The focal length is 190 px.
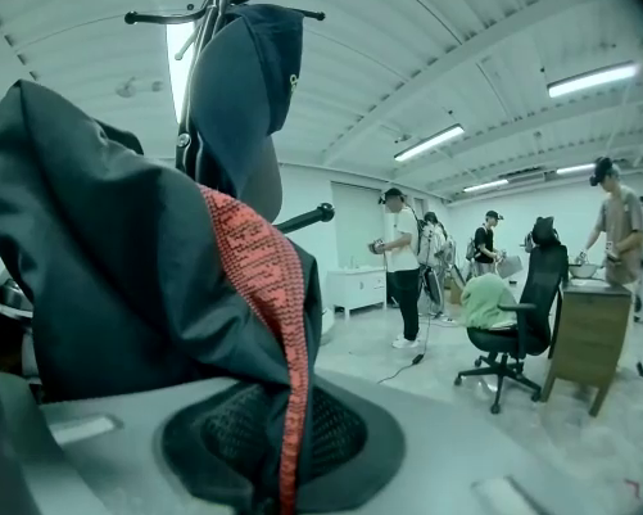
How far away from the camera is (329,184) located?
3.51 metres

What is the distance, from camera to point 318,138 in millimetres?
2810

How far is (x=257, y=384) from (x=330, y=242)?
10.956 feet

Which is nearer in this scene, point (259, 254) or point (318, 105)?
point (259, 254)

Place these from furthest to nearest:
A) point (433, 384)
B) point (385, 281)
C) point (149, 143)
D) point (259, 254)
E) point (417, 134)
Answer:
1. point (385, 281)
2. point (417, 134)
3. point (149, 143)
4. point (433, 384)
5. point (259, 254)

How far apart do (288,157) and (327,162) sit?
2.262ft

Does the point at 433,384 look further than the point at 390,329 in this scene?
No

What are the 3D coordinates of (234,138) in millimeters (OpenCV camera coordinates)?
(-61, -90, 122)

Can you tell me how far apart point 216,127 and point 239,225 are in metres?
0.07

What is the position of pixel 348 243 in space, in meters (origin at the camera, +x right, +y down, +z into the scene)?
(0.503, -0.263, 3.625)

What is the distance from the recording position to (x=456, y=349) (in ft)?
5.80

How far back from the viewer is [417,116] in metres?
2.28

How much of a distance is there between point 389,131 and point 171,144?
317.5 centimetres

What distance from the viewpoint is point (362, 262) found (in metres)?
3.74

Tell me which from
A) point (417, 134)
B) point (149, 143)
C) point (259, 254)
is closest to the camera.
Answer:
point (259, 254)

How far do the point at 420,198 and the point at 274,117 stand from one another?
5334mm

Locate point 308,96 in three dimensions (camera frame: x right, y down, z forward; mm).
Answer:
(-85, -1883, 1929)

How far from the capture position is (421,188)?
4492 millimetres

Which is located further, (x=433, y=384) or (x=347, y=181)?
(x=347, y=181)

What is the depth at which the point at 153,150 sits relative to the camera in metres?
1.94

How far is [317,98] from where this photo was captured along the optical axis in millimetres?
1970

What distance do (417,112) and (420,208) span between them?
9.064ft

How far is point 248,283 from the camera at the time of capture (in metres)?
0.09
